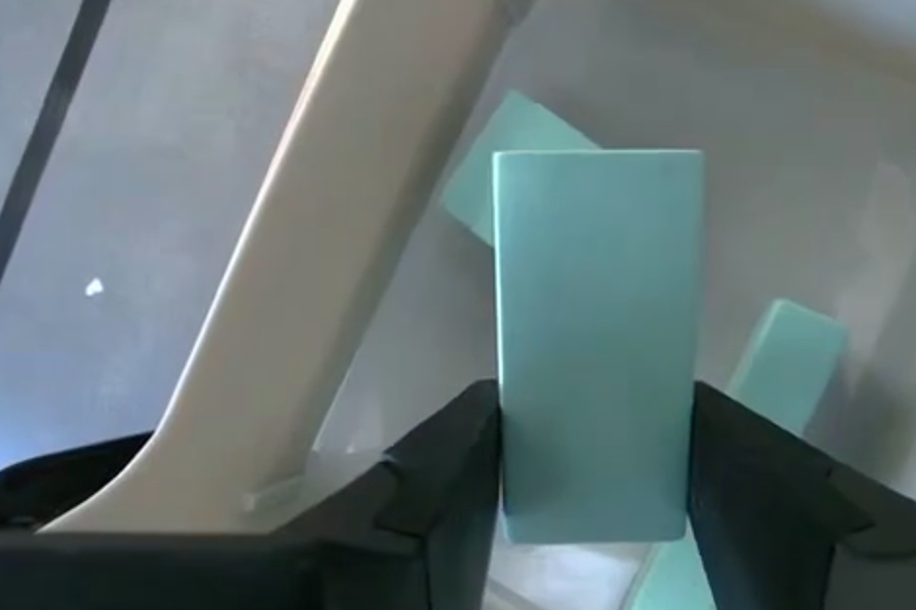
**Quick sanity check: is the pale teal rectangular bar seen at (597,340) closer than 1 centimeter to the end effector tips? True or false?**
false

